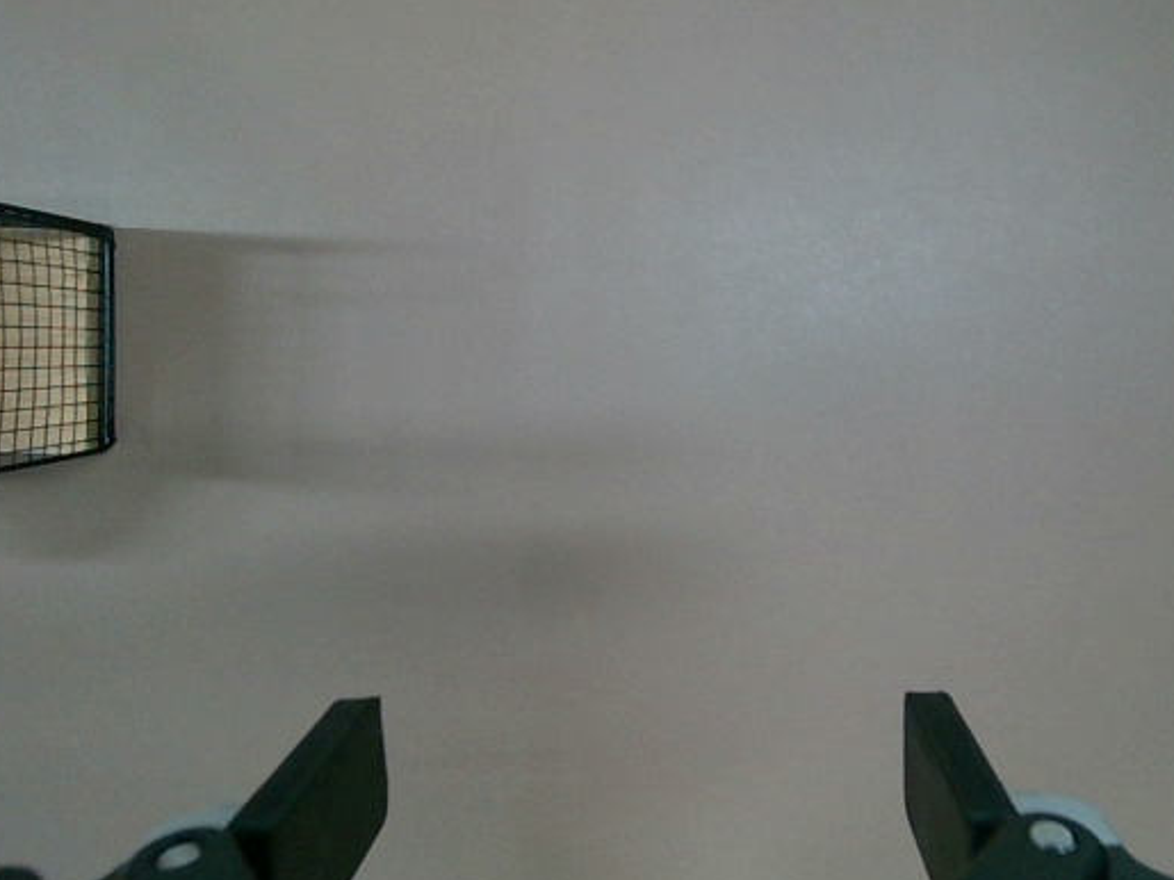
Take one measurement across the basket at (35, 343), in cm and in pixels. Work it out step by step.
True size ≈ 16.2 cm
Edges: (42, 213), (42, 463)
Size in pixels = 463 - 213 = 250 px
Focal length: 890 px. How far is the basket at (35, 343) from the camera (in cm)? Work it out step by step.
Distance = focal length · true size / size in pixels = 890 · 16.2 / 250 = 57.7 cm
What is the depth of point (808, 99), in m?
0.615
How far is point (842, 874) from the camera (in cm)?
64.9
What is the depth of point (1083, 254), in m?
0.623
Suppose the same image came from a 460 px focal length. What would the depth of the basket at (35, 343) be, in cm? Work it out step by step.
Distance = focal length · true size / size in pixels = 460 · 16.2 / 250 = 29.8 cm
